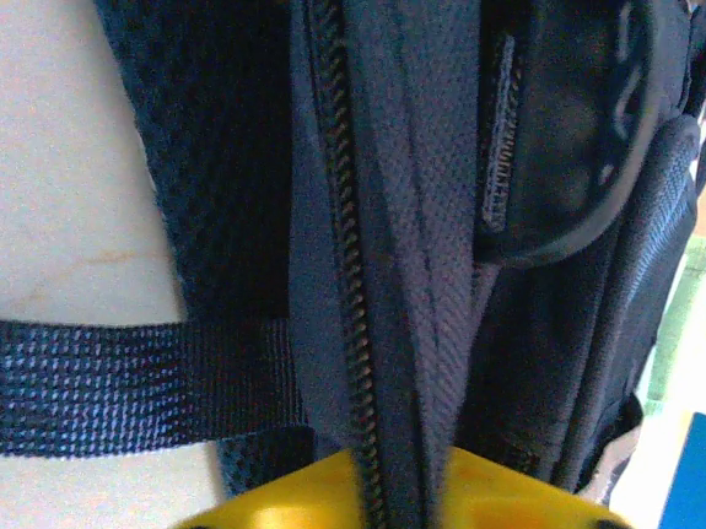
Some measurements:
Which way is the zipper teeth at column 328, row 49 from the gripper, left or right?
left

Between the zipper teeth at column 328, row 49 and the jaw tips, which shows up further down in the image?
the jaw tips

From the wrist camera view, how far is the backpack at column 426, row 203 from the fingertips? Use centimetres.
5.4 cm

